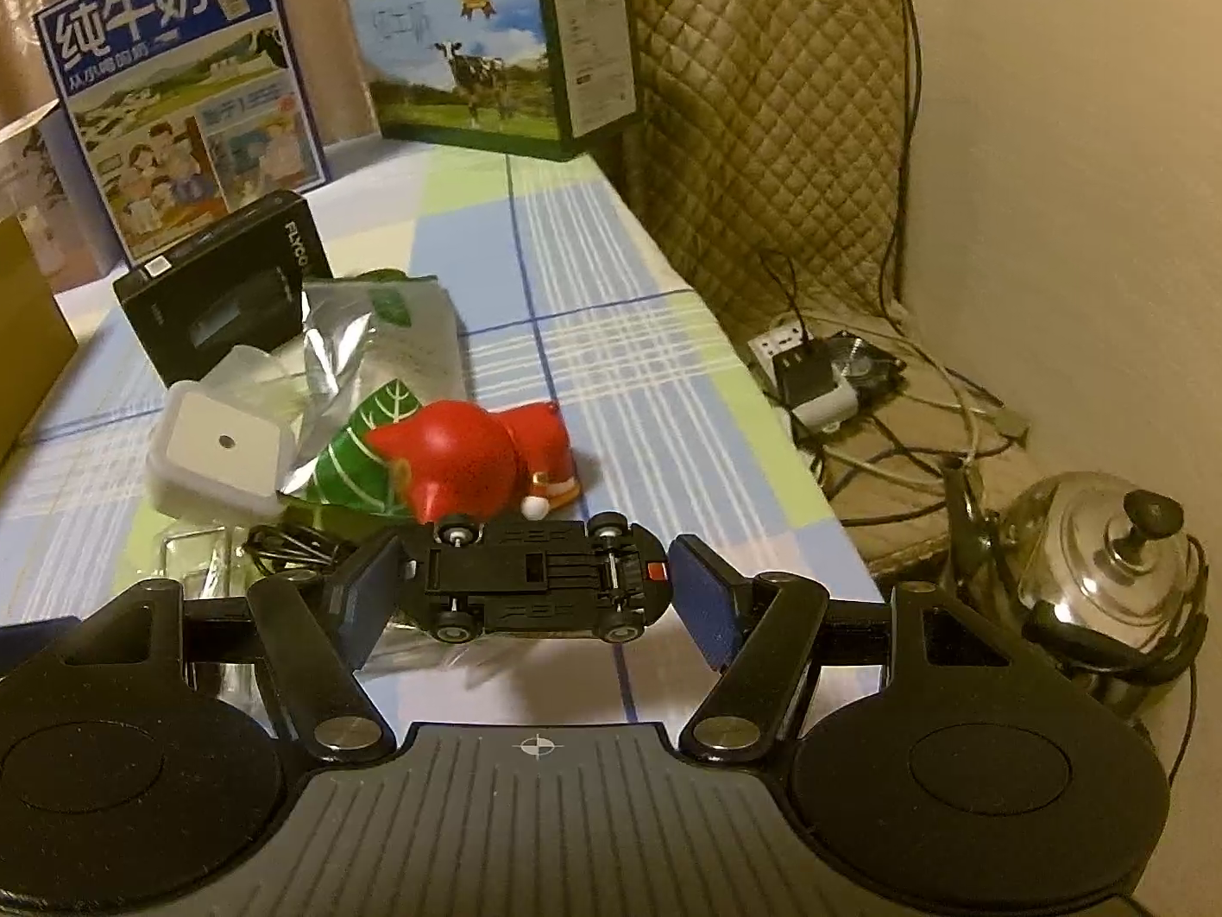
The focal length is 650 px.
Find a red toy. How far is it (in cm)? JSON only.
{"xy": [453, 458], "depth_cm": 21.6}
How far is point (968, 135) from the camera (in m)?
0.608
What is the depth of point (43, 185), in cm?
46.5
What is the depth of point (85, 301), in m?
0.510
